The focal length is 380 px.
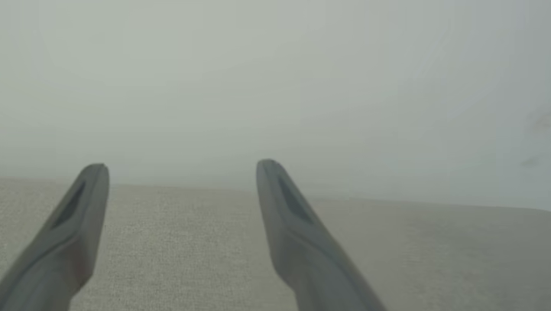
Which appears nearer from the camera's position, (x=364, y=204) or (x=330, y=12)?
(x=364, y=204)

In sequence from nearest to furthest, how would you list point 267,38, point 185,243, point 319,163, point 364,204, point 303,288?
point 303,288, point 185,243, point 364,204, point 267,38, point 319,163

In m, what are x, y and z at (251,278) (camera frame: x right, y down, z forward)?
(-0.024, 0.115, 0.358)

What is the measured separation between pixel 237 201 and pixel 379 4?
1.309 feet

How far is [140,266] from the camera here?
1.105ft

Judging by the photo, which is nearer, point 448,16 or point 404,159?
point 448,16

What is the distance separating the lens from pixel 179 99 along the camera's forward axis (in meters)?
0.615

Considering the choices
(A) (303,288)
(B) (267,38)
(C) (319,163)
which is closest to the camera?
(A) (303,288)

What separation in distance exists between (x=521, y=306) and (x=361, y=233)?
16.2cm

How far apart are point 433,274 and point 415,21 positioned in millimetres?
424

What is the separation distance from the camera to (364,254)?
43.2 centimetres

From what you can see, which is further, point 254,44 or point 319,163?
point 319,163

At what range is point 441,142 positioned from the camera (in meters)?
0.789

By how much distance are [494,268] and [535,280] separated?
0.042 metres

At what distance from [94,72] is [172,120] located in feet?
0.494

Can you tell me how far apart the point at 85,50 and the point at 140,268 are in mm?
380

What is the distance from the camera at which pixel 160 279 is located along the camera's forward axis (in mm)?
329

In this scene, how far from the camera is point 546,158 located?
874 mm

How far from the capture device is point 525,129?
2.712 ft

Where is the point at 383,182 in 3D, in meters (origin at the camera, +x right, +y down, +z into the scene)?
(0.208, 0.053, 0.798)

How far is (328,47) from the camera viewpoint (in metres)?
0.644

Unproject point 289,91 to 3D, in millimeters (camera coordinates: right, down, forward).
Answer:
(22, -111, 660)

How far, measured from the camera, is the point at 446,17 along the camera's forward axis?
2.218 feet
